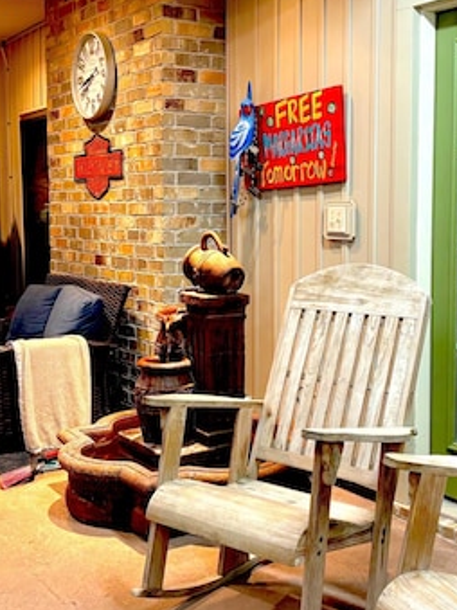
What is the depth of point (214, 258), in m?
3.098
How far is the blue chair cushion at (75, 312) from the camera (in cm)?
433.2
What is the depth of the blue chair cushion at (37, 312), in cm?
464.5
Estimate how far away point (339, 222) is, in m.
3.551
